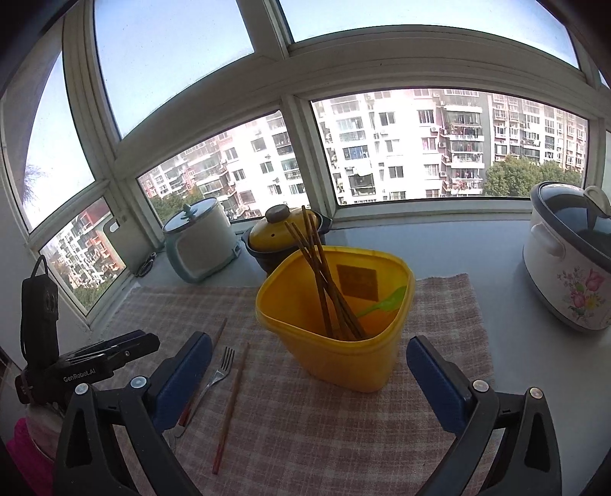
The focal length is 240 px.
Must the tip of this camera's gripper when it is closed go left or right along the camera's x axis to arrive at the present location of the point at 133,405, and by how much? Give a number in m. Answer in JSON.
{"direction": "left", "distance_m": 0.057}

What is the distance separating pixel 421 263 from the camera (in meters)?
0.402

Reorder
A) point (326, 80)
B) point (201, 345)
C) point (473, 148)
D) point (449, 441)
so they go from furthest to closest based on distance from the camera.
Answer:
point (473, 148) > point (326, 80) > point (449, 441) > point (201, 345)

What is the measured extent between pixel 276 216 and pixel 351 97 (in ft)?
1.032

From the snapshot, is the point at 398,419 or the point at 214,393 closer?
the point at 398,419

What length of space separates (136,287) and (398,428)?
821 mm

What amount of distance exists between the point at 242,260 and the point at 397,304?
0.443m

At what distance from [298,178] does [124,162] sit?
62.4 cm

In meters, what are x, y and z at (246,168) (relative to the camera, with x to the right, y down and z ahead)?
(-0.168, -0.266, 0.587)

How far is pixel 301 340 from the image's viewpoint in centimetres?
18.5

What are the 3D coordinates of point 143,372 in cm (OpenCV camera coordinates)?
(-33.4, 21.8, 35.3)

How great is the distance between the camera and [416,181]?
503mm

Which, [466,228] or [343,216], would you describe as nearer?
[466,228]

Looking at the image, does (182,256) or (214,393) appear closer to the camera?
(214,393)

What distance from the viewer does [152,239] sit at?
0.787 meters

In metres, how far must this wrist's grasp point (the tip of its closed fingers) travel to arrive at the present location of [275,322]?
0.075

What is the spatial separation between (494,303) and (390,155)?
38.9cm

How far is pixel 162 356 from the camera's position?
1.248 ft

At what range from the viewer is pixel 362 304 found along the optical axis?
288mm

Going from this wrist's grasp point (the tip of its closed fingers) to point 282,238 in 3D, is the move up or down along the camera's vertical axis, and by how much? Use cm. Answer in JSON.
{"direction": "up", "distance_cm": 8.6}

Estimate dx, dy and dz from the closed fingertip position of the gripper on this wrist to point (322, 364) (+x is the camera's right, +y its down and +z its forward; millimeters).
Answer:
(14, 60, 88)

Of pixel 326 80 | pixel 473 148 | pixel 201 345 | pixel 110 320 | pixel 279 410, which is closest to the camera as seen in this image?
pixel 201 345

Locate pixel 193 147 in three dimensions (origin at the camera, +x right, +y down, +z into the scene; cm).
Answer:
(-33.5, -34.6, 56.7)

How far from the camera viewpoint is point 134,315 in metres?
0.515

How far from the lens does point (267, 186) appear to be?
0.612m

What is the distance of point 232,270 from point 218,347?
221 mm

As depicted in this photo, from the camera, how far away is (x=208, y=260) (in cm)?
53.3
